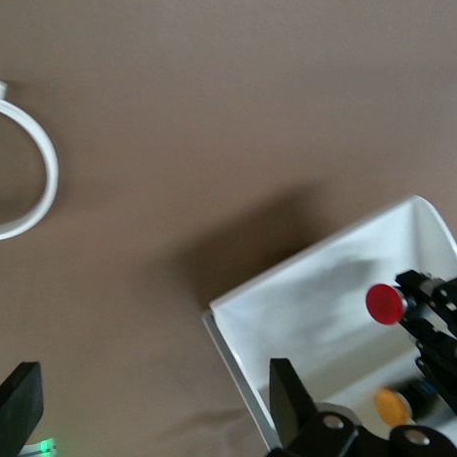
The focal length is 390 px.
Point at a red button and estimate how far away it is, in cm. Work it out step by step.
Pixel: (385, 302)
Opposite edges: (366, 298), (404, 310)
Size in the image = √((404 - 366)² + (310 - 298)²) = 40 px
Physical size ≈ 4.3 cm
Distance = focal length × physical size / size in the image = 390 × 4.3 / 40 = 41.9 cm
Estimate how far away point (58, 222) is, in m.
0.470
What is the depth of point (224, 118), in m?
0.470
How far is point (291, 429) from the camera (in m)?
0.120
